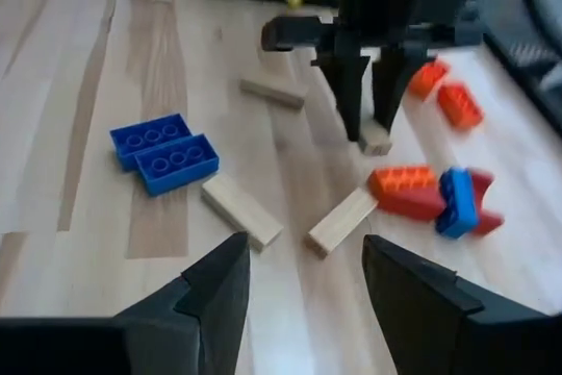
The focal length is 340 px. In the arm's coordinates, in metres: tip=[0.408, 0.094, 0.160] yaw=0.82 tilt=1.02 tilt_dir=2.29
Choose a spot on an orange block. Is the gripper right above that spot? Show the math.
Orange block: at (428, 196)
Going straight down, the gripper lands at: (252, 352)
Error right in the picture ≈ 0.154 m
Error up in the picture ≈ 0.134 m
Picture right, in the arm's axes = (cos(yaw), sin(yaw)) = (cos(0.82), sin(0.82)) = (0.682, 0.731)
Picture up, in the arm's axes = (-sin(yaw), cos(yaw)) = (-0.731, 0.682)
Move = error right × picture right + error up × picture up = 0.154 × (0.682, 0.731) + 0.134 × (-0.731, 0.682) = (0.007, 0.204) m
New position = tip + move = (0.408, 0.094) + (0.007, 0.204) = (0.415, 0.298) m
Distance to move = √(0.007² + 0.204²) = 0.204 m
Lined up (within 0.02 m)? 0.204 ≥ 0.02, so no
